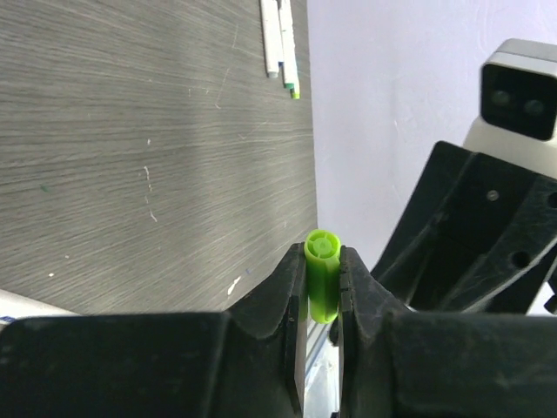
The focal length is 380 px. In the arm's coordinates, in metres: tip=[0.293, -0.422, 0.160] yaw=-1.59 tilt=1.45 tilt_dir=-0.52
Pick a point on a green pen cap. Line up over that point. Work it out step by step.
Green pen cap: pixel (323, 244)
Going straight down, the gripper lands at: (45, 260)
Error right in the image ≈ -0.024 m (measured in the arm's xy plane; from this camera angle, the point appears right of the landing spot)
Error up in the image ≈ 0.003 m
Image right, in the arm's axes = (cos(yaw), sin(yaw)) = (cos(-1.59), sin(-1.59)) = (-0.019, -1.000)
Image up, in the arm's axes = (-sin(yaw), cos(yaw)) = (1.000, -0.019)
Move = error right × image right + error up × image up = -0.024 × (-0.019, -1.000) + 0.003 × (1.000, -0.019) = (0.003, 0.024) m
Target = tip + move = (0.293, -0.422) + (0.003, 0.024) = (0.296, -0.398) m
Distance to move = √(0.003² + 0.024²) = 0.024 m
Lined up before the move (within 0.02 m)? 0.024 ≥ 0.02, so no
